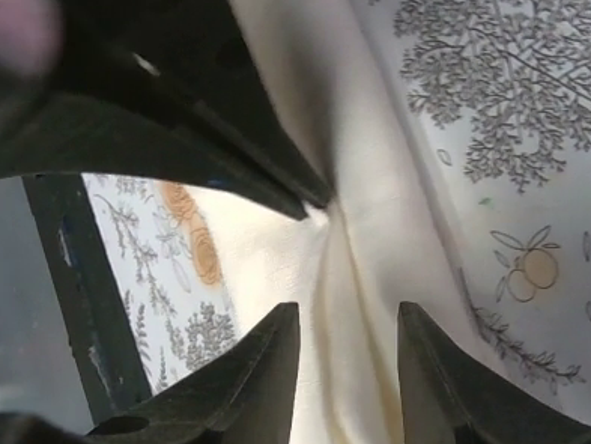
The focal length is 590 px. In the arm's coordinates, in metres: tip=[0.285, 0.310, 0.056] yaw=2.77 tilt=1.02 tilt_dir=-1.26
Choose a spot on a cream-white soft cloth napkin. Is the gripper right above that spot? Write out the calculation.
Cream-white soft cloth napkin: at (363, 256)
Where the gripper would land: (376, 309)
Gap right in the image ≈ -0.004 m
Gap up in the image ≈ 0.013 m
Image right, in the arm's axes = (cos(yaw), sin(yaw)) = (cos(2.77), sin(2.77)) = (-0.932, 0.363)
Image up, in the arm's axes = (-sin(yaw), cos(yaw)) = (-0.363, -0.932)
Move = gap right × image right + gap up × image up = -0.004 × (-0.932, 0.363) + 0.013 × (-0.363, -0.932) = (-0.001, -0.014) m
New position = tip + move = (0.285, 0.310) + (-0.001, -0.014) = (0.284, 0.296) m
Length of the move = √((-0.001)² + (-0.014)²) = 0.014 m
Lined up (within 0.02 m)? 0.014 < 0.02, so yes
